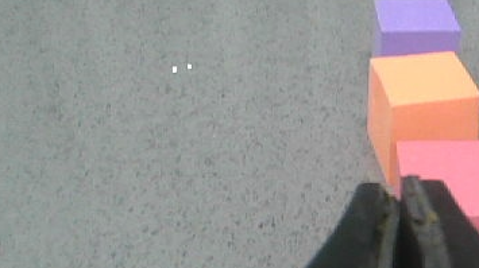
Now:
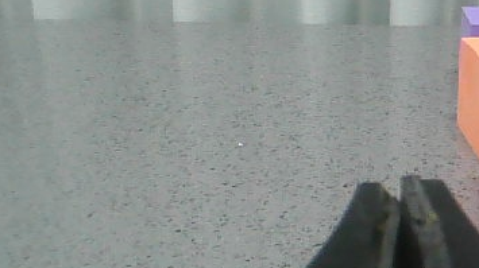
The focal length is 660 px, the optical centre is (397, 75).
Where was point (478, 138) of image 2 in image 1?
[385, 162]
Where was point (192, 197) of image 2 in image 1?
[113, 251]
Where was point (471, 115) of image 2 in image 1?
[379, 137]
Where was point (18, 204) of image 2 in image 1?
out of view
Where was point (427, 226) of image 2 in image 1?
on the gripper
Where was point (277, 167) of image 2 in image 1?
[194, 204]
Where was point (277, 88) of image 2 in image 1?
[191, 87]
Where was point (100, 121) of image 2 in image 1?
[12, 147]
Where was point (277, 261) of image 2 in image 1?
out of view
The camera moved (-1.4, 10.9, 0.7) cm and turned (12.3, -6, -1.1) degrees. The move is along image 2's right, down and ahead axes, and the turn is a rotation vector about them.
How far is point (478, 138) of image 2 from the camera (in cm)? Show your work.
Match in image 1: (385, 162)
Lens distortion: small
With the camera's turn undone = (385, 162) rotated by (-12.3, 6, 1.1) degrees = (453, 314)
Shift in y = 314 − 138 = 176 px
Pixels from centre = 314 − 75 = 239 px
Depth = (focal length × move down − pixels from centre × move ahead) / shift = (660 × 10.9 − 239 × 0.7) / 176 = (7194 − 167.3) / 176 = 7026.7 / 176 = 39.9 cm
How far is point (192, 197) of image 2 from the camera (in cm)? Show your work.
Match in image 1: (113, 251)
Lens distortion: small
With the camera's turn undone = (113, 251) rotated by (-12.3, 6, 1.1) degrees = (167, 398)
Shift in y = 398 − 197 = 201 px
Pixels from centre = 398 − 75 = 323 px
Depth = (focal length × move down − pixels from centre × move ahead) / shift = (660 × 10.9 − 323 × 0.7) / 201 = (7194 − 226.1) / 201 = 6967.9 / 201 = 34.7 cm
